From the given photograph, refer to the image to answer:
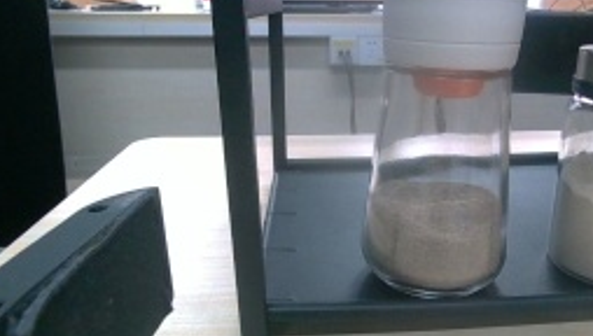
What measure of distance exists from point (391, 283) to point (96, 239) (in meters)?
0.192

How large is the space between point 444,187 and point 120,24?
1.574m

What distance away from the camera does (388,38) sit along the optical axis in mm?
223

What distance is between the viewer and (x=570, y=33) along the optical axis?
3.391 feet

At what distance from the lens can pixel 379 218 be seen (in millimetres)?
251

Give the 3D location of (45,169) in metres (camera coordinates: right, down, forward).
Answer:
(-0.639, 0.003, 1.396)

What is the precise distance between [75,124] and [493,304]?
1.688 metres

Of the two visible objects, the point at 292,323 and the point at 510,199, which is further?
the point at 510,199

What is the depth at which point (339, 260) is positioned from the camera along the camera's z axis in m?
0.285

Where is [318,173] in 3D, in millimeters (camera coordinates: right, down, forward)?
(20, 5, 432)

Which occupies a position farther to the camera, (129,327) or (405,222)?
(405,222)

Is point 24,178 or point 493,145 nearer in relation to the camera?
point 493,145

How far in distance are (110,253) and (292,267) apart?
0.207 metres

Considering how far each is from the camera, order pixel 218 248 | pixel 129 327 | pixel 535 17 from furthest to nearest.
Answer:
pixel 535 17, pixel 218 248, pixel 129 327

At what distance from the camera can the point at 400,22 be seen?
0.211 m

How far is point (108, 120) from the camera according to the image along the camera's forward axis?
67.28 inches

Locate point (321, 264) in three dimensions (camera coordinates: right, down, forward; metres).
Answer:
(0.014, 0.054, 0.282)

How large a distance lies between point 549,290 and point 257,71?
1503mm

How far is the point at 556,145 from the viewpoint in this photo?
54.4 centimetres

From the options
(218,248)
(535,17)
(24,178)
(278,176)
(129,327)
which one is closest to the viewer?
(129,327)

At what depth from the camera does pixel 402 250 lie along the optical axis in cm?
24.0

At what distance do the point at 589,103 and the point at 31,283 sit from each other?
0.261 metres

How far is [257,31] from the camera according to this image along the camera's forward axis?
1.646 m
